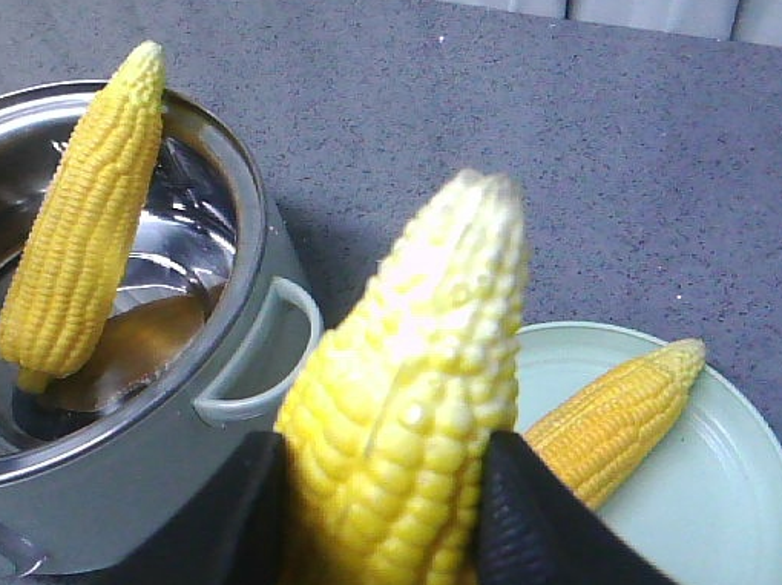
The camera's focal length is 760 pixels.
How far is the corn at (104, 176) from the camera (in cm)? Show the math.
Real span ≈ 19.6 cm
Endpoints: (26, 390), (154, 43)
Apparent span = √((154 - 26)² + (390 - 43)²) = 370 px
Distance from the camera = focal length · real span / apparent span = 760 · 19.6 / 370 = 40.3 cm
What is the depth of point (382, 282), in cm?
12.2
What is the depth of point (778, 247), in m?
0.482
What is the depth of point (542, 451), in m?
0.373
